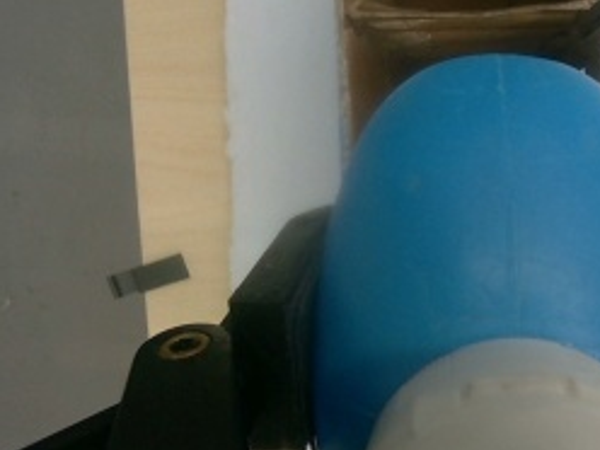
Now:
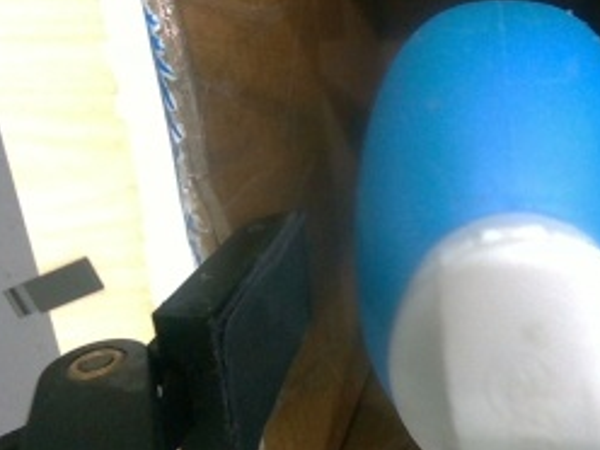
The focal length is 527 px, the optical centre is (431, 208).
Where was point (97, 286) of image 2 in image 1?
[185, 275]
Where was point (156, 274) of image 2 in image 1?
[234, 268]
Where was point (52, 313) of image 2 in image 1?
[146, 294]
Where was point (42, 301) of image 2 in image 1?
[140, 284]
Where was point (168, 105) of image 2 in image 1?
[347, 155]
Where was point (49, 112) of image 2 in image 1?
[174, 149]
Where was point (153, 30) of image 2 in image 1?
[346, 125]
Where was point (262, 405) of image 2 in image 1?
on the gripper
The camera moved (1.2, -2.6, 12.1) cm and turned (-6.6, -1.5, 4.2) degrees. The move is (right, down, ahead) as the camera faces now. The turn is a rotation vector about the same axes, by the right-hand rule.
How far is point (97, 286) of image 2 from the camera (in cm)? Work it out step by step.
In image 1: (185, 275)
Lens distortion: small
With the camera's turn undone = (185, 275) rotated by (6.6, 1.5, -4.2) degrees = (207, 230)
Disparity in x = 207 - 97 = 110 px
Pixels from centre = 207 - 431 = -224 px
Depth = (focal length · move right - pixels from centre · move ahead) / disparity = (527 · 1.2 - (-224) · 12.1) / 110 = (632.4 - (-2710.4)) / 110 = 3342.8 / 110 = 30.4 cm
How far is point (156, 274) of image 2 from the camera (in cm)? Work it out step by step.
In image 1: (234, 268)
Lens distortion: small
With the camera's turn undone = (234, 268) rotated by (6.6, 1.5, -4.2) degrees = (254, 220)
Disparity in x = 254 - 156 = 98 px
Pixels from centre = 254 - 431 = -177 px
Depth = (focal length · move right - pixels from centre · move ahead) / disparity = (527 · 1.2 - (-177) · 12.1) / 98 = (632.4 - (-2141.7)) / 98 = 2774.1 / 98 = 28.3 cm
